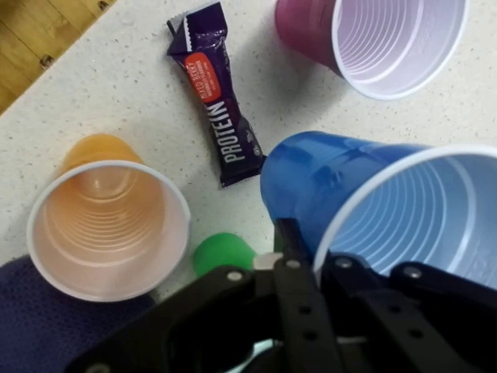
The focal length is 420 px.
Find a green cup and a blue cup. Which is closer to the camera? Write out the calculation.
Green cup: pixel (222, 251), depth ≈ 36.7 cm
Blue cup: pixel (307, 171), depth ≈ 17.2 cm
Depths: 17.2 < 36.7
Answer: blue cup
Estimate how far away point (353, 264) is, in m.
0.128
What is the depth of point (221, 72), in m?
0.310
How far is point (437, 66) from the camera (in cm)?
27.3
